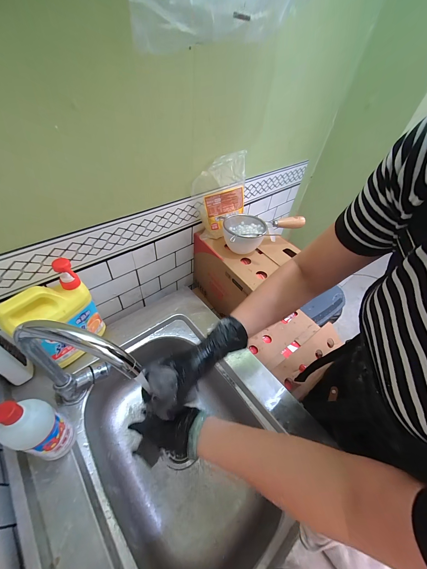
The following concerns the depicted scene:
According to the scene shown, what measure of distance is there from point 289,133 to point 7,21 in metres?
0.819

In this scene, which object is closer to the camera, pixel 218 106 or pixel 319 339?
pixel 218 106

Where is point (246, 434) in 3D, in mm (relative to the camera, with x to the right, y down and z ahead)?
(48, 220, 322)

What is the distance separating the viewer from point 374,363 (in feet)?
0.843

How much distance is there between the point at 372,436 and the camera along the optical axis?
36.0 cm

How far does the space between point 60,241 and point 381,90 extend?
48.32 inches

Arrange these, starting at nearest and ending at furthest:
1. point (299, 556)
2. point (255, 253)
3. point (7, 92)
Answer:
point (7, 92) → point (299, 556) → point (255, 253)

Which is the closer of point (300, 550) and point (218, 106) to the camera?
point (300, 550)

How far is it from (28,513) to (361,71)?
1451 millimetres

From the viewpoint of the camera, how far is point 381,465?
0.791 ft

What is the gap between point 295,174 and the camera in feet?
3.013

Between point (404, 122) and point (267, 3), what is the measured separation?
45.30 inches

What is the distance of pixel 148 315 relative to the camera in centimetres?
64.5

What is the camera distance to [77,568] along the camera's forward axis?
33.6 cm

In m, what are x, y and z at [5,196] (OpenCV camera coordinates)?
(-0.412, -0.175, 0.434)

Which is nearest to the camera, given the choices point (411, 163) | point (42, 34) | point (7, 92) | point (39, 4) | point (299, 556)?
point (411, 163)

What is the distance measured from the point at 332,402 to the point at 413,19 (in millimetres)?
1201

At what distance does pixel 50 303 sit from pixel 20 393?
0.809ft

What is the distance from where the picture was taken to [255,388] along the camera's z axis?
1.762 feet

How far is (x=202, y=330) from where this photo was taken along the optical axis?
0.632 metres

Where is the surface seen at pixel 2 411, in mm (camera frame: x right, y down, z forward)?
(-275, 165, 286)

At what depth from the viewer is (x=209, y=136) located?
1.888 ft

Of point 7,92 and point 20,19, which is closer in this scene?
point 20,19
